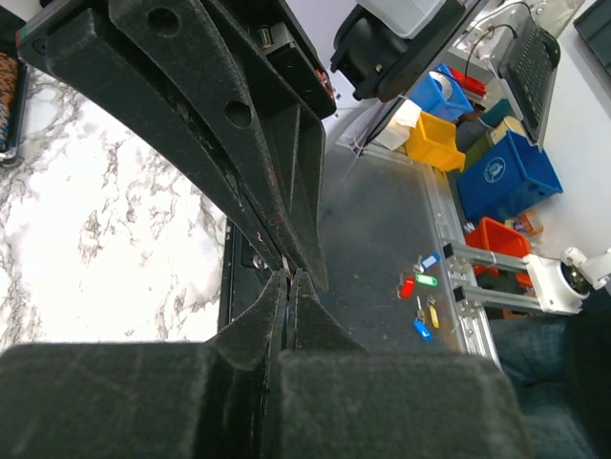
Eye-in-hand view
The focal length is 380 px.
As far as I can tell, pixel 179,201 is 657 mm from the camera.
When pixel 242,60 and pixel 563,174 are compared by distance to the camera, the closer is pixel 242,60.
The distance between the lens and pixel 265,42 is 137 mm.
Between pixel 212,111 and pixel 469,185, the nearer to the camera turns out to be pixel 212,111.
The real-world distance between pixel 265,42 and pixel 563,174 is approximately 2603 mm.
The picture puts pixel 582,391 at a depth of 773 mm.
